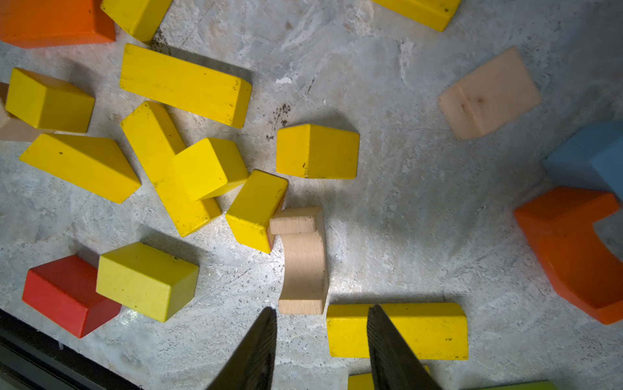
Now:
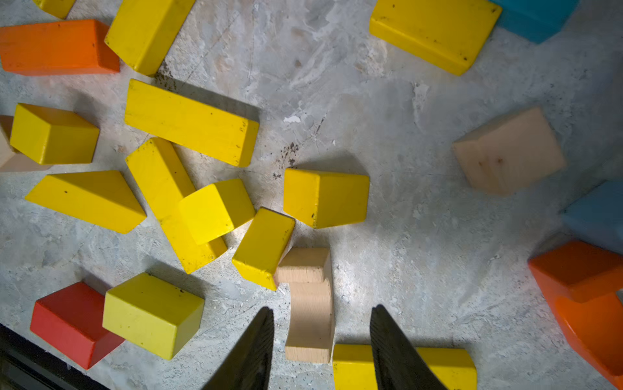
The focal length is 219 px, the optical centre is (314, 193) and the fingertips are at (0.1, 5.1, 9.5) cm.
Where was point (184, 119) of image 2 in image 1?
[178, 80]
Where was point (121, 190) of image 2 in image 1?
[116, 157]
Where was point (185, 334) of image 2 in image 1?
[179, 298]
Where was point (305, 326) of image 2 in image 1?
[298, 281]
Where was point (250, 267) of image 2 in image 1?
[244, 221]
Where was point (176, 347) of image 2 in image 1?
[170, 309]
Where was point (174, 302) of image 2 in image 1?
[168, 266]
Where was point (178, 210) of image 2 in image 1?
[173, 166]
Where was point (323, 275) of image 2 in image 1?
[315, 225]
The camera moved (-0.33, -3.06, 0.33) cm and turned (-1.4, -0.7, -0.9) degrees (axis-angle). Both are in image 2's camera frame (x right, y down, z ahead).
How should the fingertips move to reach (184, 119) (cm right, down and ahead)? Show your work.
In image 1: (178, 80)
Lens distortion: small
With the camera's turn undone = (178, 80) rotated by (1.4, 0.7, 0.9) degrees = (182, 72)
Shift in y = 72 - 119 = -47 px
Pixels from centre = 72 - 193 = -121 px
Depth = (focal length * move down - pixels from centre * move ahead) / shift = (219 * (-3.06) - (-121) * 0.33) / (-47) = (-670.14 - (-39.93)) / (-47) = -630.21 / (-47) = 13.4 cm
Right of the camera ~ -8.0 cm
Down from the camera ~ -4.2 cm
From the fingertips = (right, down, depth) - fingertips = (-8.0, -4.2, 13.4) - (0.1, 5.1, 9.5) = (-8.1, -9.3, 3.9) cm
Between the fingers? no
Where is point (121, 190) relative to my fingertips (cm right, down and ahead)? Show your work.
In image 1: (116, 157)
Lens distortion: small
With the camera's turn undone = (116, 157) rotated by (1.4, 0.7, 0.9) degrees = (121, 149)
Shift in y = 149 - 190 = -41 px
Pixels from centre = 149 - 193 = -44 px
Depth = (focal length * move down - pixels from centre * move ahead) / shift = (219 * (-3.06) - (-44) * 0.33) / (-41) = (-670.14 - (-14.52)) / (-41) = -655.62 / (-41) = 16.0 cm
Right of the camera = (x - centre x) * depth / focal length = (121 - 314) * 16.0 / 219 = -14.1 cm
Down from the camera = (y - centre y) * depth / focal length = (190 - 193) * 16.0 / 219 = -0.2 cm
From the fingertips = (right, down, depth) - fingertips = (-14.1, -0.2, 16.0) - (0.1, 5.1, 9.5) = (-14.2, -5.3, 6.5) cm
Between the fingers? no
